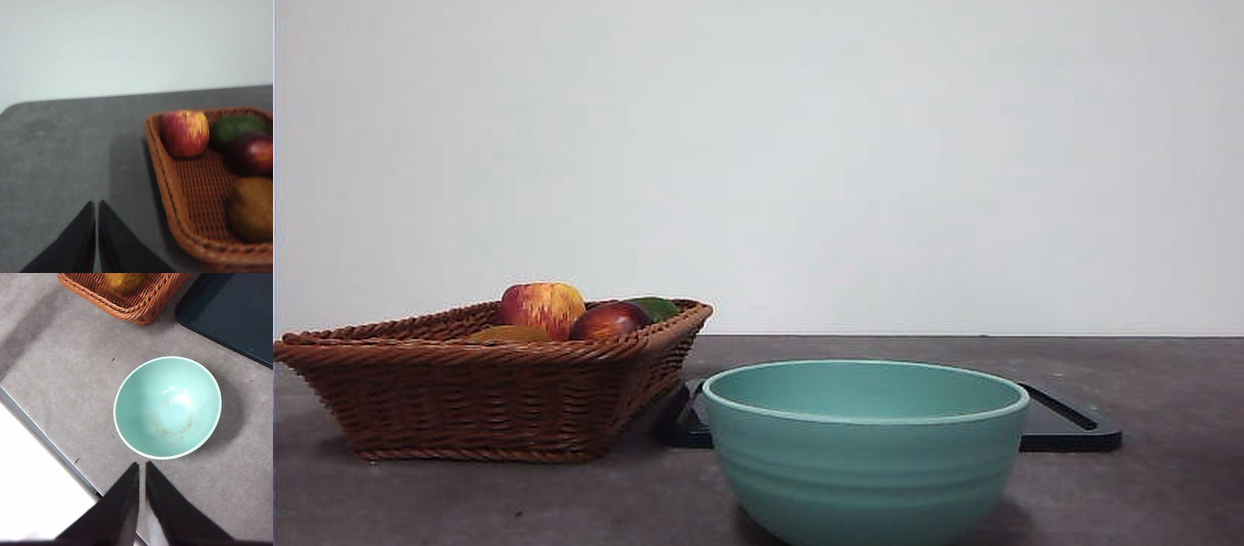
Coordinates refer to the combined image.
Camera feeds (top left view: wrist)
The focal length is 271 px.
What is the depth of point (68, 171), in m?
0.437
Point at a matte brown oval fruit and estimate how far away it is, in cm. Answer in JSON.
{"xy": [255, 208], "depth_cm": 25.9}
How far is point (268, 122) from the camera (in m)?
0.407
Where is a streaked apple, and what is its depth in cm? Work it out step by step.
Position in the image: (185, 133)
Edges: (184, 110), (184, 158)
Size in the image = 158 - 110 = 48 px
True size ≈ 7.2 cm
Distance = focal length × true size / size in the image = 271 × 7.2 / 48 = 40.6 cm
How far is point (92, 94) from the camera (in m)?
0.744
